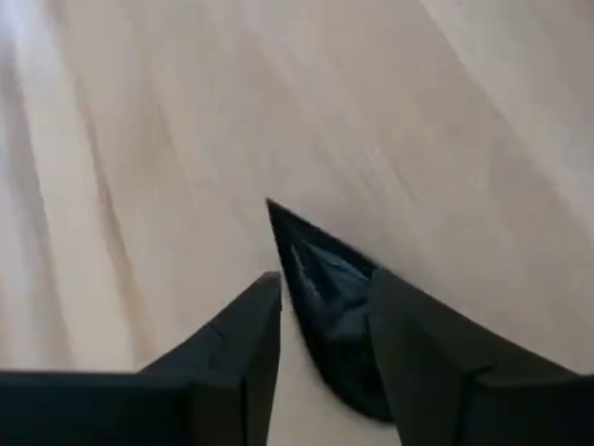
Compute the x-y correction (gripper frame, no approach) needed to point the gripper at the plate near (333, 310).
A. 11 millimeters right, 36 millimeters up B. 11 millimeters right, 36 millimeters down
B
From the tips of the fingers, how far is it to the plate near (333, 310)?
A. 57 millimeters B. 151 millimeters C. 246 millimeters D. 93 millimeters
A
